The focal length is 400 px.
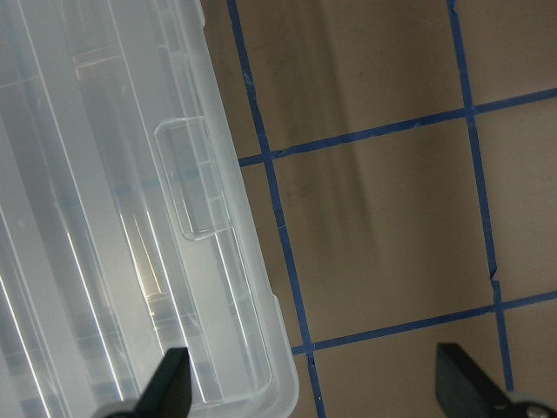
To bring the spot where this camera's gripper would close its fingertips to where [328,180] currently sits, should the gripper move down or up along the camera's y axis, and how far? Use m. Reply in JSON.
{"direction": "up", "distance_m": 0.090}

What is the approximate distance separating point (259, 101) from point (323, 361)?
1.054ft

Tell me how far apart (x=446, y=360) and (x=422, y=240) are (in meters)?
0.357

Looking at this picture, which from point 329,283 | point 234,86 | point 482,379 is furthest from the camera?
point 329,283

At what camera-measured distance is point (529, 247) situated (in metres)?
0.478

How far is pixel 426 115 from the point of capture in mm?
458

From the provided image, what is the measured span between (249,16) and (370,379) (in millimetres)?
451

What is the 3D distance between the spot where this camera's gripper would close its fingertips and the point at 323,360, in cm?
36.0

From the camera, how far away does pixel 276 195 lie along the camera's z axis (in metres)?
0.468

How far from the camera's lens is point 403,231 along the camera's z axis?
47.4 centimetres

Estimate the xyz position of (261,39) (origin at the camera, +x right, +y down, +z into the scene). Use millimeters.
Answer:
(-25, -185, 446)

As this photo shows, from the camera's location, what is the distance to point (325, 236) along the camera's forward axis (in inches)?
18.68

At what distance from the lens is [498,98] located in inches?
17.94

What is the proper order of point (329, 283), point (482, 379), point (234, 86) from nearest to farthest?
point (482, 379), point (234, 86), point (329, 283)

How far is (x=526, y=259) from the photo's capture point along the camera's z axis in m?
0.480

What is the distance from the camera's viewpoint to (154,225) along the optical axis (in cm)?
45.3

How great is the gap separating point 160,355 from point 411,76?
1.406ft

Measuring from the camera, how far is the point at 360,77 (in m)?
0.452

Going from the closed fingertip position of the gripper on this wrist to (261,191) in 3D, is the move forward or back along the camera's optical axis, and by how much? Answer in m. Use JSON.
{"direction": "forward", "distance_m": 0.307}

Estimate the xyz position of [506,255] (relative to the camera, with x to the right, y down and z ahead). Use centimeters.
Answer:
(26.6, 5.9, 47.9)

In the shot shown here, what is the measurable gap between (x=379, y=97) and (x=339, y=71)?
0.177 feet

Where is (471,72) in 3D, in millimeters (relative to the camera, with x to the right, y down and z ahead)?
(211, -150, 452)

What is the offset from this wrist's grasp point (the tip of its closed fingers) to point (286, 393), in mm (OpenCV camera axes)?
(-8, 99, 182)

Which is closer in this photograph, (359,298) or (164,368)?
(164,368)

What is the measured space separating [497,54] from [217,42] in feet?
1.029

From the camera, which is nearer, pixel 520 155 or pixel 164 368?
pixel 164 368

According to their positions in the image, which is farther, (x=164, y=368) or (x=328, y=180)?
(x=328, y=180)
